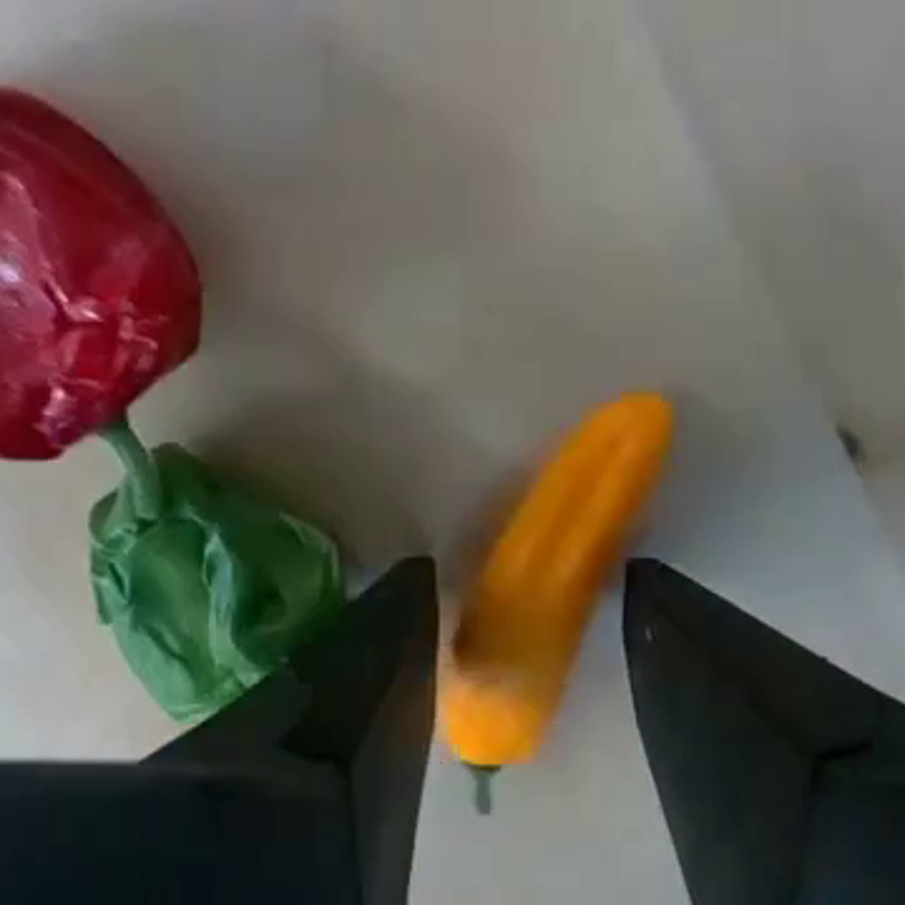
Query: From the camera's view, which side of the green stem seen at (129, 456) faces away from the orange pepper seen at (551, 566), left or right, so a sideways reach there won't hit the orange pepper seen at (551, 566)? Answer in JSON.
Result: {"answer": "left"}
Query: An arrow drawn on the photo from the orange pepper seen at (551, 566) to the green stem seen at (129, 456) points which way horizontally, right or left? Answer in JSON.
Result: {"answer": "left"}
